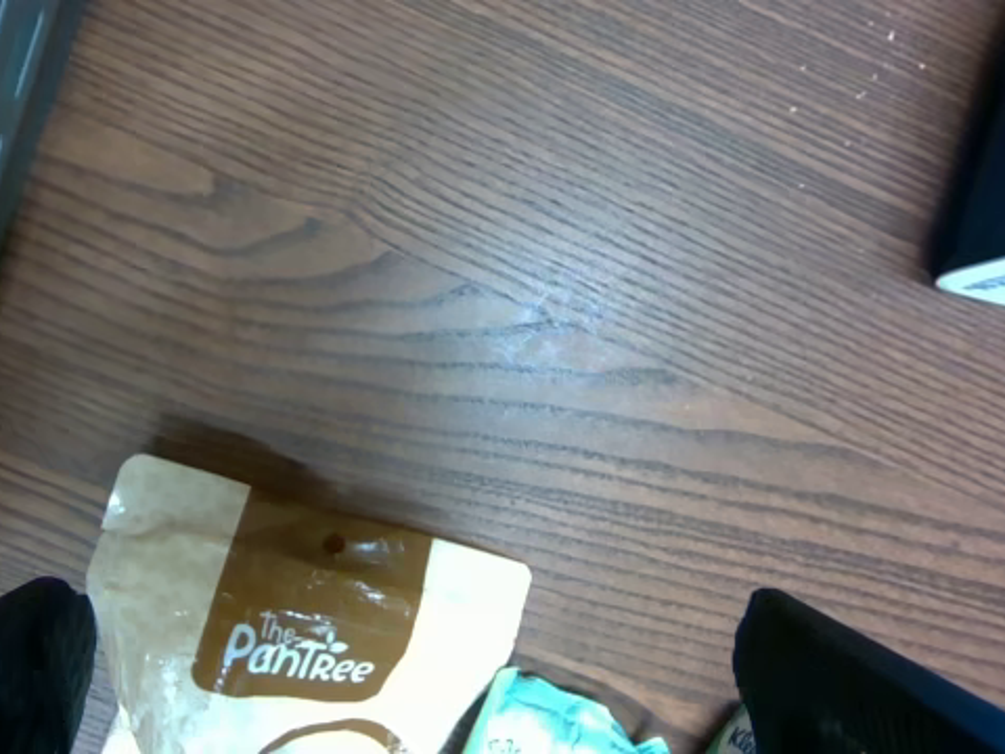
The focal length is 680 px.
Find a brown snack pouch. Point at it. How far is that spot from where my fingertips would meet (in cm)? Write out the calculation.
Where the fingertips would meet: at (400, 619), depth ≈ 9.5 cm
Brown snack pouch: at (308, 627), depth ≈ 22.7 cm
Ahead = object depth - fingertip depth = 22.7 - 9.5 = 13.2 cm
Right of the fingertips ≈ -3.2 cm
Down from the fingertips ≈ 5.0 cm
Straight-line distance = sqrt(ahead^2 + right^2 + down^2) = sqrt(13.2^2 + (-3.2)^2 + 5.0^2) = 14.5 cm
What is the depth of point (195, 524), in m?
0.229
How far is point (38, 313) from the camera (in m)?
0.243
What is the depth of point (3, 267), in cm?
24.1
